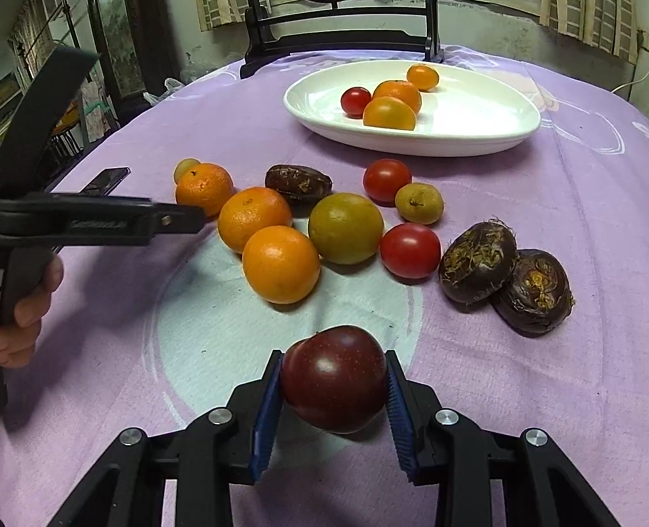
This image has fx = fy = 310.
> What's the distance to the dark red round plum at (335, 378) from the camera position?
9.0 cm.
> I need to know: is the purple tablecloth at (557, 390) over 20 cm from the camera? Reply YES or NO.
NO.
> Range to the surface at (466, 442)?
6.0 cm.
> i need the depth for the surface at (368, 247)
15.2 cm.
